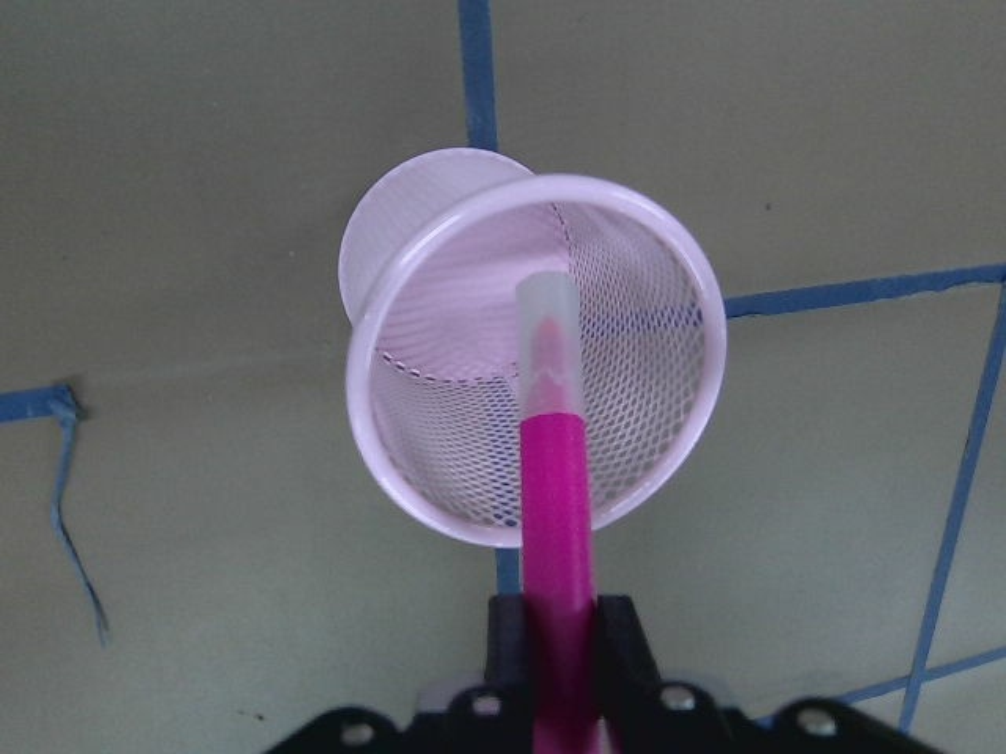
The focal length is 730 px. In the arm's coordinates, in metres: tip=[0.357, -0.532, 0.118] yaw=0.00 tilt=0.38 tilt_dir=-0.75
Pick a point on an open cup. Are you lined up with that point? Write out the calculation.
Open cup: at (440, 393)
Going straight down, the gripper lands at: (560, 640)
Offset right in the image ≈ -0.003 m
Offset up in the image ≈ 0.017 m
Image right, in the arm's axes = (cos(yaw), sin(yaw)) = (cos(0.00), sin(0.00)) = (1.000, 0.000)
Image up, in the arm's axes = (-sin(yaw), cos(yaw)) = (0.000, 1.000)
Move = offset right × image right + offset up × image up = -0.003 × (1.000, 0.000) + 0.017 × (0.000, 1.000) = (-0.003, 0.017) m
New position = tip + move = (0.357, -0.532) + (-0.003, 0.017) = (0.354, -0.515) m
Distance to move = √((-0.003)² + 0.017²) = 0.017 m
Lined up (within 0.02 m)? 0.017 < 0.02, so yes
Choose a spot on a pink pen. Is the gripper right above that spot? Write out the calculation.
Pink pen: at (555, 470)
Going straight down, the gripper lands at: (560, 640)
Offset right in the image ≈ 0.003 m
Offset up in the image ≈ 0.035 m
Image right, in the arm's axes = (cos(yaw), sin(yaw)) = (cos(0.00), sin(0.00)) = (1.000, 0.000)
Image up, in the arm's axes = (-sin(yaw), cos(yaw)) = (0.000, 1.000)
Move = offset right × image right + offset up × image up = 0.003 × (1.000, 0.000) + 0.035 × (0.000, 1.000) = (0.003, 0.035) m
New position = tip + move = (0.357, -0.532) + (0.003, 0.035) = (0.360, -0.497) m
Distance to move = √(0.003² + 0.035²) = 0.035 m
Lined up (within 0.02 m)? 0.035 ≥ 0.02, so no
